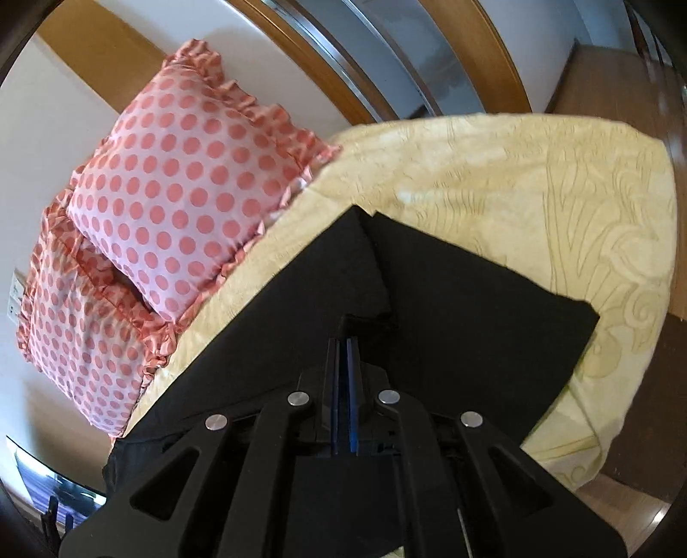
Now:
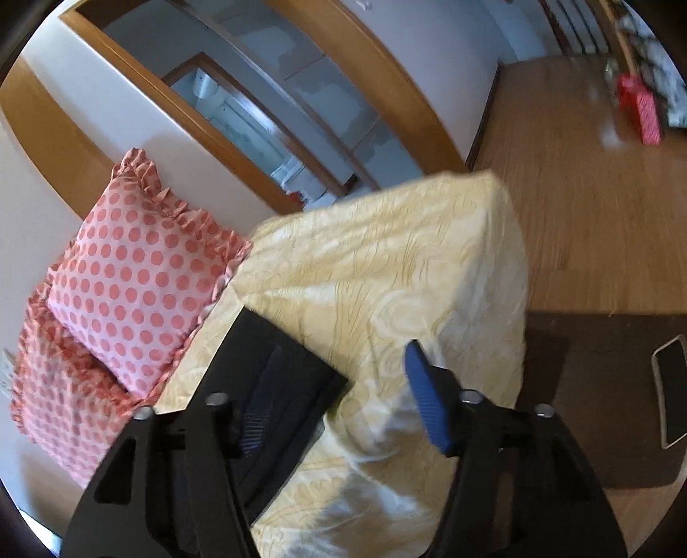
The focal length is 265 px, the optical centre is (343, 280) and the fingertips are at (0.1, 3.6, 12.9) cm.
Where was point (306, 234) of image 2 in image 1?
[440, 139]
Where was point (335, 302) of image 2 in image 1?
[545, 219]
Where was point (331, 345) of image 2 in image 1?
[551, 273]
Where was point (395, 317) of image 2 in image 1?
[631, 256]
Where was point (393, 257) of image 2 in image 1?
[600, 186]
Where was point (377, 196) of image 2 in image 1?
[546, 117]
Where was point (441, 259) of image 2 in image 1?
[655, 206]
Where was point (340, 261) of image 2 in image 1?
[524, 172]
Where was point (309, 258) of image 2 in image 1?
[460, 162]
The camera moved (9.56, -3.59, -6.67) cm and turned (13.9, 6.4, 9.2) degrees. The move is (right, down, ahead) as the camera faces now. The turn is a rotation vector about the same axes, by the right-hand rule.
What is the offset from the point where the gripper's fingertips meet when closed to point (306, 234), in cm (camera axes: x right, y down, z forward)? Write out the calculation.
Same point in image 1: (440, 139)
Lens distortion: too large to triangulate
Depth ~ 32.7 cm
Right of the camera = (x - centre x) * depth / focal length = (306 - 343) * 32.7 / 265 = -4.6 cm
Down from the camera = (y - centre y) * depth / focal length = (234 - 280) * 32.7 / 265 = -5.7 cm
From the fingertips = (right, down, depth) - fingertips = (-4.6, -5.7, 32.7) - (0.1, 3.6, 12.9) = (-4.7, -9.3, 19.8) cm
Is that point where the fingertips would close? no
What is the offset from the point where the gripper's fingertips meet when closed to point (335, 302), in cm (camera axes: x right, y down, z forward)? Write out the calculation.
Same point in image 1: (545, 219)
Lens distortion: too large to triangulate
Depth ~ 19.7 cm
Right of the camera = (x - centre x) * depth / focal length = (335 - 343) * 19.7 / 265 = -0.6 cm
Down from the camera = (y - centre y) * depth / focal length = (302 - 280) * 19.7 / 265 = 1.6 cm
From the fingertips = (right, down, depth) - fingertips = (-0.6, 1.6, 19.7) - (0.1, 3.6, 12.9) = (-0.7, -2.0, 6.8) cm
Is that point where the fingertips would close? no
